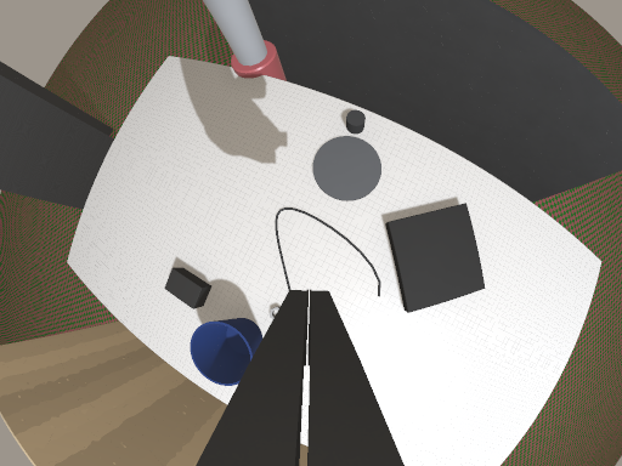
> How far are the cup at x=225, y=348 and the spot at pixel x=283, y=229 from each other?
20.4 centimetres.
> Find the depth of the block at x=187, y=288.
36.6 centimetres.
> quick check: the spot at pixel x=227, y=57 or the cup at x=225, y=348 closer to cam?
The cup at x=225, y=348.
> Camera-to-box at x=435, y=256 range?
34.0 centimetres.
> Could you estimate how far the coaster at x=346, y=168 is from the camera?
38.7 centimetres.
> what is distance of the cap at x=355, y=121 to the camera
36.8 centimetres.
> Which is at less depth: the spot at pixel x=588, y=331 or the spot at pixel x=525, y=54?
The spot at pixel x=525, y=54.
